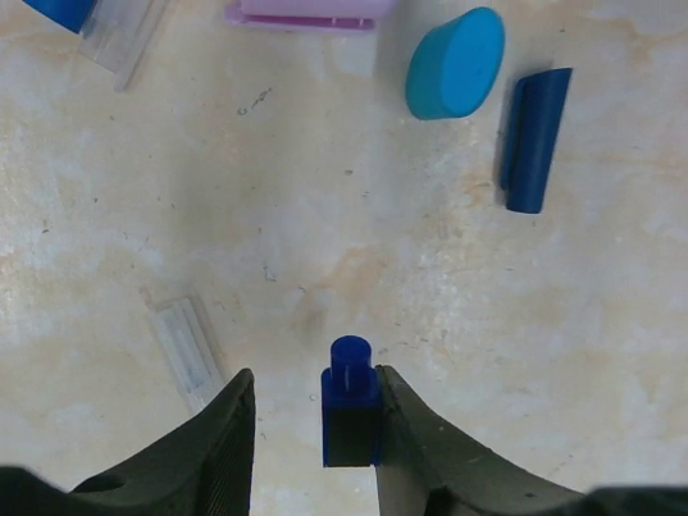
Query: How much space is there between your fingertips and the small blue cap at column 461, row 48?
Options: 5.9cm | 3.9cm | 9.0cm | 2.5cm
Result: 9.0cm
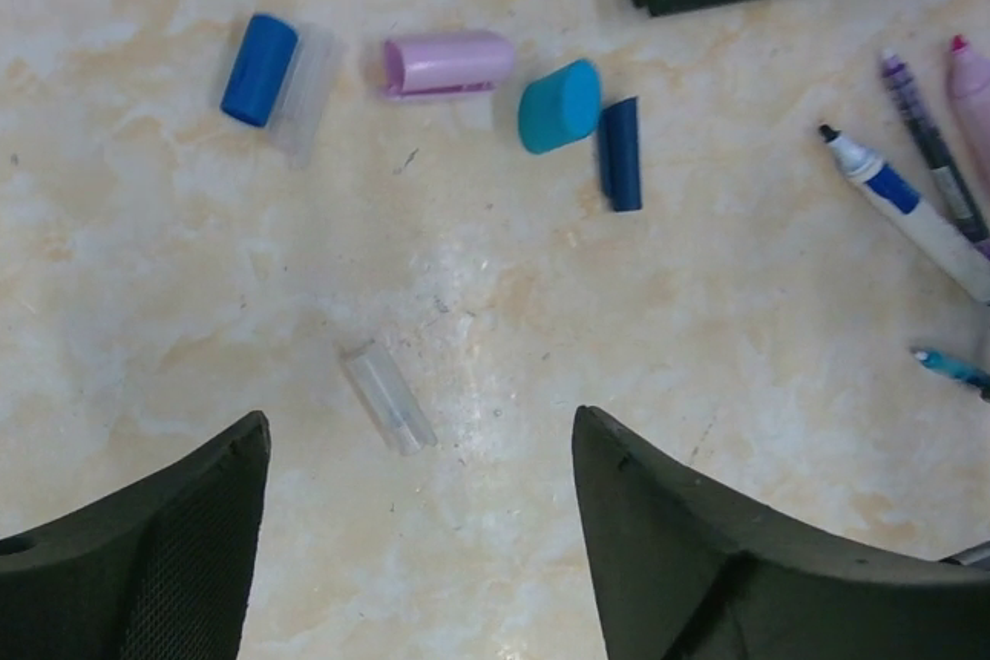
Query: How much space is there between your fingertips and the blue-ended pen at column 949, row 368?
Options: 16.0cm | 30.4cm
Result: 30.4cm
